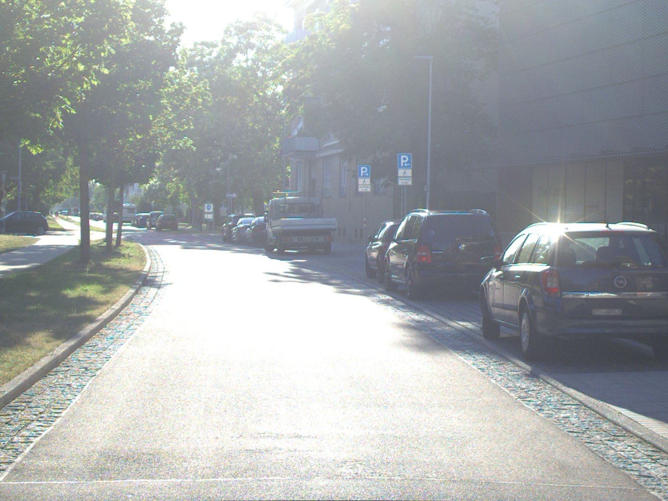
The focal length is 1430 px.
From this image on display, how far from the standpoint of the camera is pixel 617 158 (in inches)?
1694

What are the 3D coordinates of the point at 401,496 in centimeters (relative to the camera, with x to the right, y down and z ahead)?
(38, 137, 801)

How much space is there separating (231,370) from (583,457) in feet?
16.7

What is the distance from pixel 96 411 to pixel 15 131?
26.5 ft

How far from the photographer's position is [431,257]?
25.6m

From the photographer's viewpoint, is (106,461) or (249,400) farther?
(249,400)

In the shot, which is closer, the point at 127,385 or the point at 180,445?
the point at 180,445

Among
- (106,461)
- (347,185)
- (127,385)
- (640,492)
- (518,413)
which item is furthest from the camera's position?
(347,185)

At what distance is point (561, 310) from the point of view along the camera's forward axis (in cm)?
1492

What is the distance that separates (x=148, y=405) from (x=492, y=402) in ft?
9.88

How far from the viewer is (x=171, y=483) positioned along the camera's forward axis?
8.54 m

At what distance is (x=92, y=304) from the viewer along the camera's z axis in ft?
72.4

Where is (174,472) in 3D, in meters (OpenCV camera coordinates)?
(-0.97, 1.34, 8.66)

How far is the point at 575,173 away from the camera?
160 ft

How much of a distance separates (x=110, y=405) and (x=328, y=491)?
13.2 feet

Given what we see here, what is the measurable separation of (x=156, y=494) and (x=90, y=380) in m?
5.54

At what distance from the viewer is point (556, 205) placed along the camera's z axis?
50406 millimetres

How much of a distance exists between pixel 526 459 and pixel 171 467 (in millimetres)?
2347

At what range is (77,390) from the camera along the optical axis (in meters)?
12.7

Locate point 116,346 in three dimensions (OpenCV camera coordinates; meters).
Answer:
(-2.51, 1.10, 16.46)

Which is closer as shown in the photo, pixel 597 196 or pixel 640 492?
pixel 640 492

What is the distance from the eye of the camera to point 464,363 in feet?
50.9

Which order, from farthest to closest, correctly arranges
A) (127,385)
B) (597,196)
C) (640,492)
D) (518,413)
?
1. (597,196)
2. (127,385)
3. (518,413)
4. (640,492)
